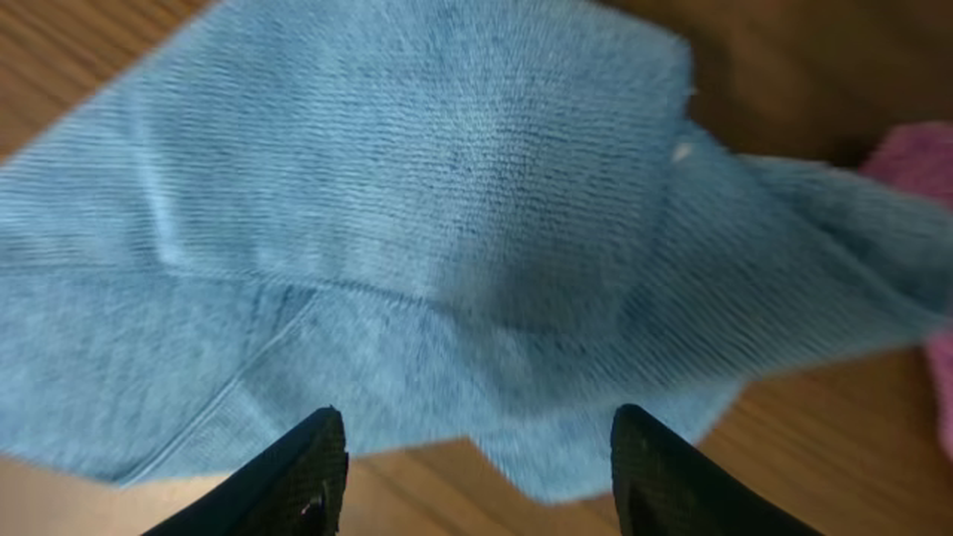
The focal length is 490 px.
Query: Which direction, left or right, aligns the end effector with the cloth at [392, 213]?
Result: left
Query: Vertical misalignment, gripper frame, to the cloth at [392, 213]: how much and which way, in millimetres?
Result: up by 23
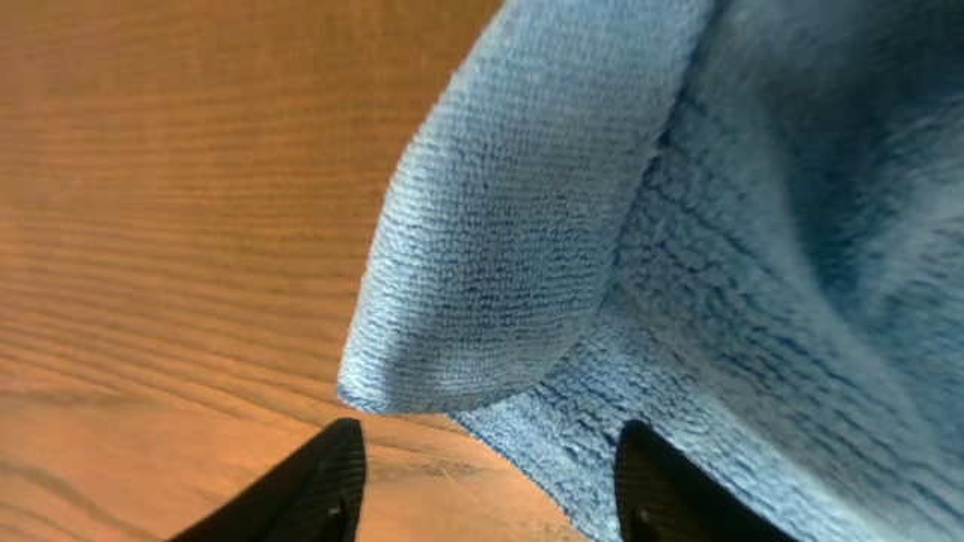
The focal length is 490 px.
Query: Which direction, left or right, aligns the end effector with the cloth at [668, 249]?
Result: right
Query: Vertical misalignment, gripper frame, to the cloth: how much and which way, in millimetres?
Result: up by 33
